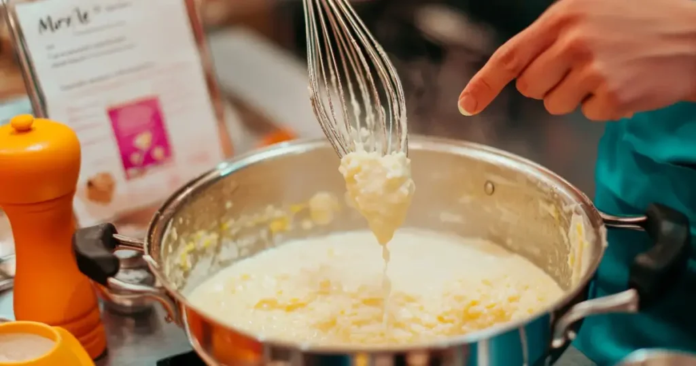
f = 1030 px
1. Farther one, the spot at x=529, y=267 or the black pan handle seen at x=641, y=269?
the spot at x=529, y=267
2. Pick the nearer of the spot at x=141, y=156 and the spot at x=587, y=11.
the spot at x=587, y=11
3. What depth would a depth sensor at the camera report for the spot at x=256, y=235 (millimetres)? No need to be exact.
864 millimeters
4. Distance of the black pan handle seen at x=641, y=269 relative to the spot at x=529, y=267 (millimetres)? No need to be exact.
222 millimeters
